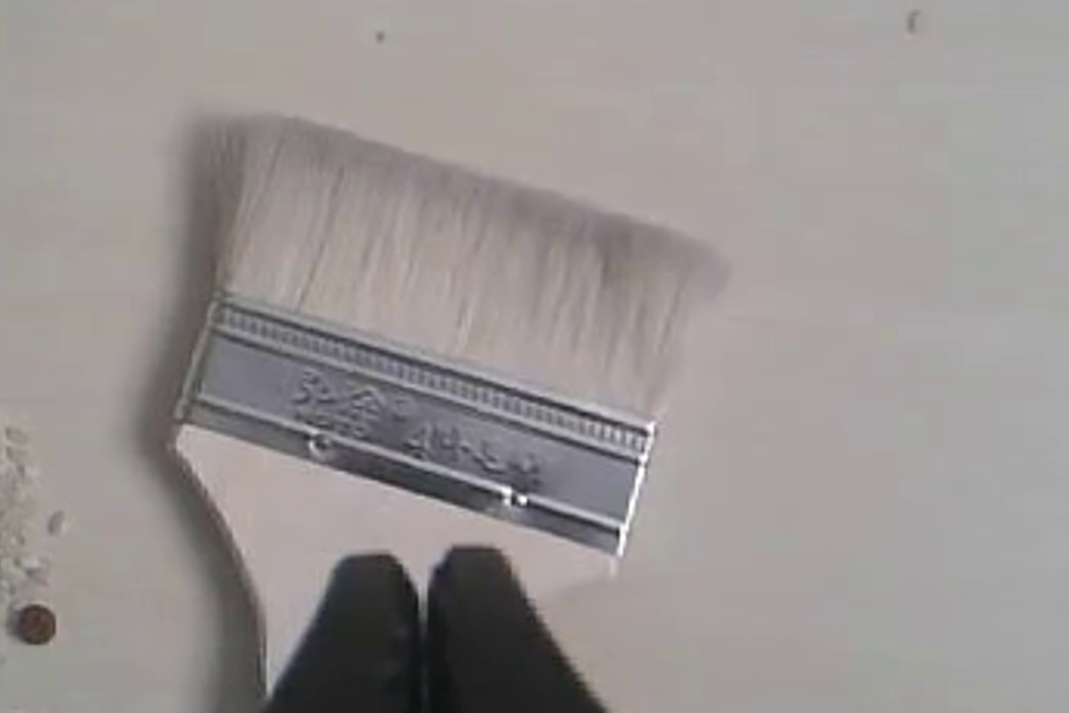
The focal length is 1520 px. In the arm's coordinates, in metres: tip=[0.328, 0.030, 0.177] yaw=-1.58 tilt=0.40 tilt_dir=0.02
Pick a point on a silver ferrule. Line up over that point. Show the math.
Silver ferrule: pixel (283, 379)
Where the gripper would land: (396, 453)
Offset right in the image ≈ -0.024 m
Offset up in the image ≈ 0.014 m
Image right, in the arm's axes = (cos(yaw), sin(yaw)) = (cos(-1.58), sin(-1.58)) = (-0.009, -1.000)
Image up, in the arm's axes = (-sin(yaw), cos(yaw)) = (1.000, -0.009)
Move = offset right × image right + offset up × image up = -0.024 × (-0.009, -1.000) + 0.014 × (1.000, -0.009) = (0.014, 0.024) m
Target = tip + move = (0.328, 0.030) + (0.014, 0.024) = (0.342, 0.054) m
Length of the move = √(0.014² + 0.024²) = 0.028 m
Lined up already (within 0.02 m)? 0.028 ≥ 0.02, so no
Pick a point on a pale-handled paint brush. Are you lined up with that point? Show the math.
Pale-handled paint brush: pixel (435, 364)
Where the gripper would land: (396, 453)
Offset right in the image ≈ 0.007 m
Offset up in the image ≈ 0.018 m
Image right, in the arm's axes = (cos(yaw), sin(yaw)) = (cos(-1.58), sin(-1.58)) = (-0.009, -1.000)
Image up, in the arm's axes = (-sin(yaw), cos(yaw)) = (1.000, -0.009)
Move = offset right × image right + offset up × image up = 0.007 × (-0.009, -1.000) + 0.018 × (1.000, -0.009) = (0.018, -0.007) m
Target = tip + move = (0.328, 0.030) + (0.018, -0.007) = (0.346, 0.023) m
Length of the move = √(0.018² + (-0.007)²) = 0.019 m
Lined up (within 0.02 m)? 0.019 < 0.02, so yes
